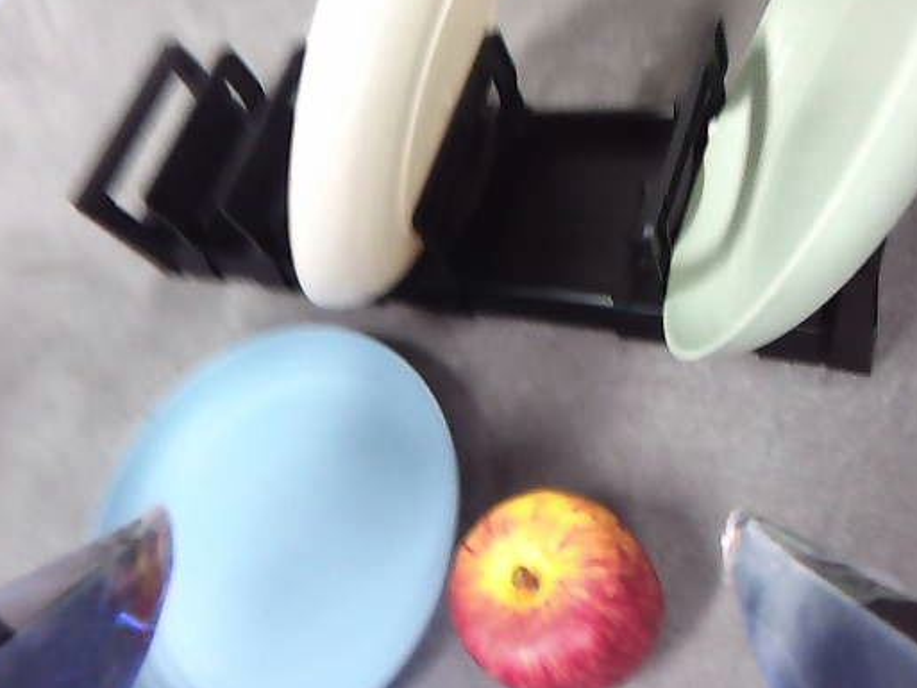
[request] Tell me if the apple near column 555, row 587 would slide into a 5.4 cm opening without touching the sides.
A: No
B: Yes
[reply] A: No
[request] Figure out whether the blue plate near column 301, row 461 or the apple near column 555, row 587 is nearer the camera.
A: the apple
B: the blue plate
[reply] A: the apple
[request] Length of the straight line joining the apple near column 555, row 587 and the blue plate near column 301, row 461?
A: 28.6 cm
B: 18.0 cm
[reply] B: 18.0 cm
